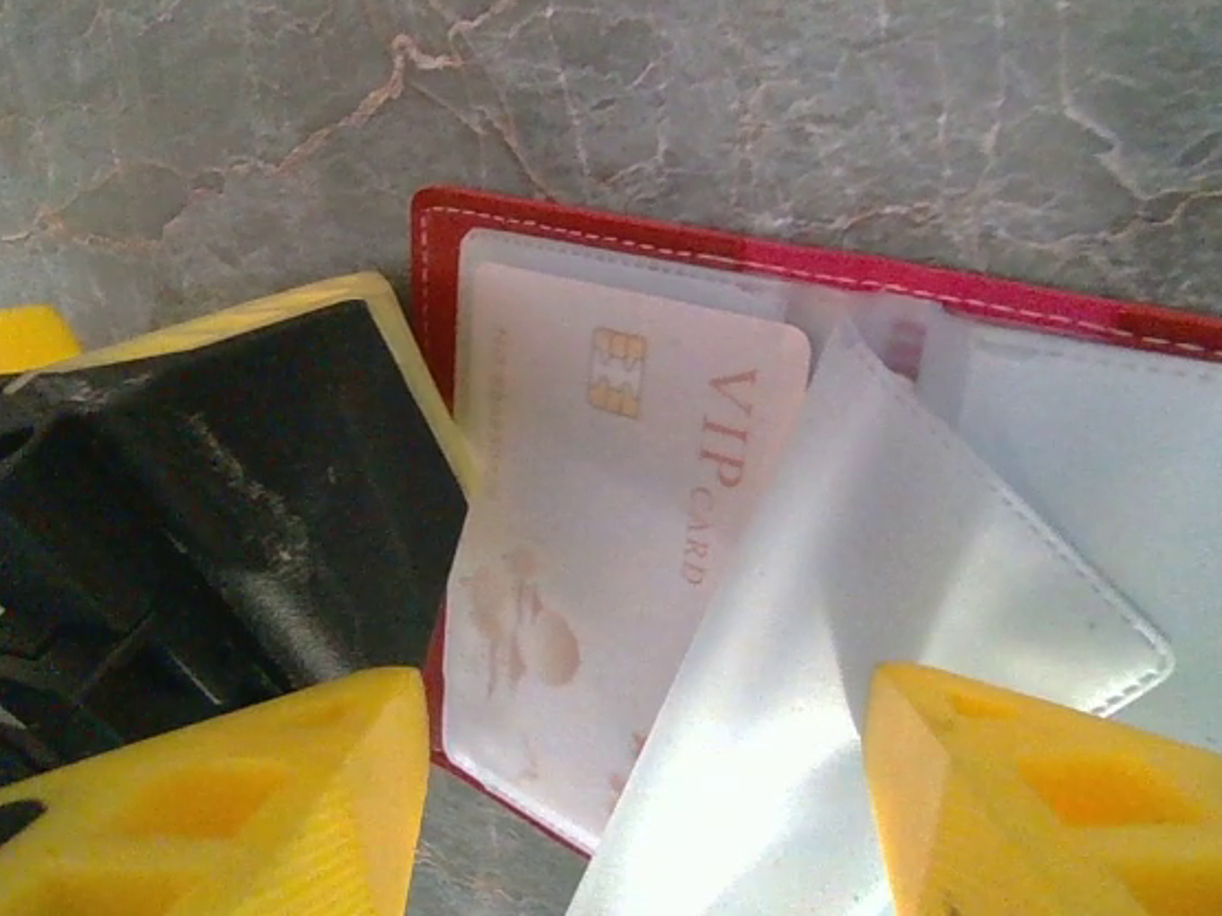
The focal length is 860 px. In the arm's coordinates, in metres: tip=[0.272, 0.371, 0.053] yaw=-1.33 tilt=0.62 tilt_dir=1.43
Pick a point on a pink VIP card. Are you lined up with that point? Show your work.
Pink VIP card: pixel (591, 522)
Where the gripper would land if it went straight down: (729, 627)
Error right in the image ~ -0.027 m
Error up in the image ~ 0.006 m
Image right, in the arm's axes = (cos(yaw), sin(yaw)) = (cos(-1.33), sin(-1.33)) = (0.238, -0.971)
Image up, in the arm's axes = (-sin(yaw), cos(yaw)) = (0.971, 0.238)
Move = error right * image right + error up * image up = -0.027 * (0.238, -0.971) + 0.006 * (0.971, 0.238) = (-0.001, 0.028) m
Goal = tip + move = (0.272, 0.371) + (-0.001, 0.028) = (0.271, 0.399) m
Length of the move = sqrt((-0.001)**2 + 0.028**2) = 0.028 m
Lined up (within 0.02 m)? 0.028 >= 0.02, so no
